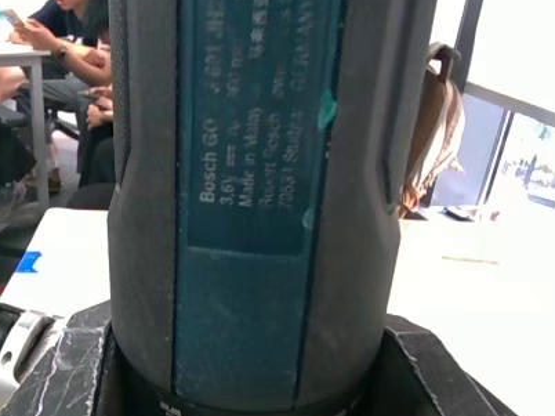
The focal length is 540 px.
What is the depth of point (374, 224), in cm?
6.1
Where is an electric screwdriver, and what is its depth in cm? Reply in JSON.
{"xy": [271, 44], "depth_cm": 5.4}
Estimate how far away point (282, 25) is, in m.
0.05
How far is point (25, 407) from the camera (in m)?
0.06
